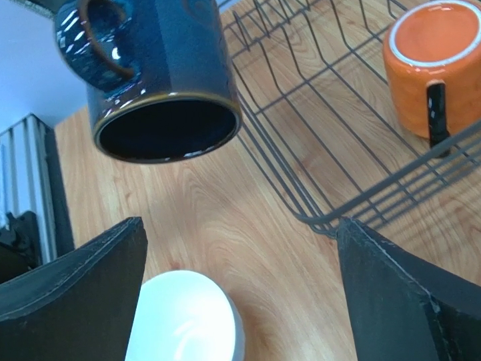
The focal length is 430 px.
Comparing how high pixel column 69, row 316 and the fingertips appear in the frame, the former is lower.
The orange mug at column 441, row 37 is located 28 cm from the end effector's fingertips.
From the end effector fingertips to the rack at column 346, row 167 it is 31 cm.
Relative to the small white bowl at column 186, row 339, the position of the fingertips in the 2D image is higher.
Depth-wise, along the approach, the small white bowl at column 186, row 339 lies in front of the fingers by 6 cm.
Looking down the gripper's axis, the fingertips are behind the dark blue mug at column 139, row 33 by 7 cm.
